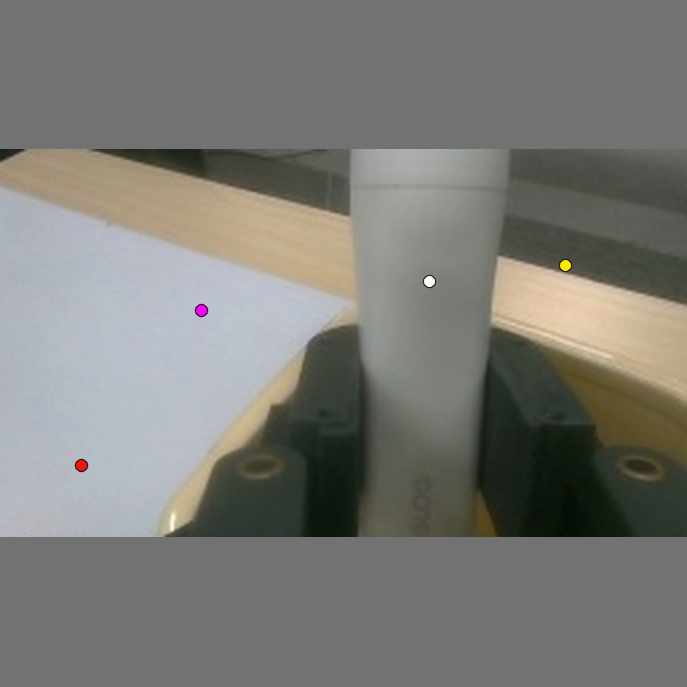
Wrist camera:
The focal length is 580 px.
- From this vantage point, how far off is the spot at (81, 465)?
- The spot at (81, 465) has a depth from the camera of 0.24 m.
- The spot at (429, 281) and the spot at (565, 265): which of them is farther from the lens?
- Of the spot at (429, 281) and the spot at (565, 265), the one farther from the camera is the spot at (565, 265).
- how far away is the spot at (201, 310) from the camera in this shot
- From the lens, the spot at (201, 310) is about 0.31 m away.
